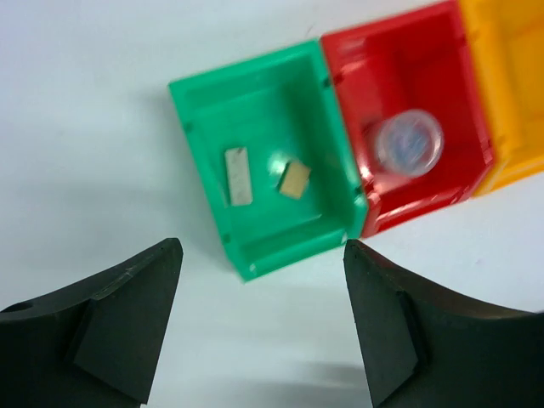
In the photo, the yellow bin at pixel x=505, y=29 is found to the right of the gripper.
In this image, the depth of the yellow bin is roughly 34.5 centimeters.
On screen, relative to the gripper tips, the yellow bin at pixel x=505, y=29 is higher.
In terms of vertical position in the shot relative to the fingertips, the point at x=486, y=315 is further down.
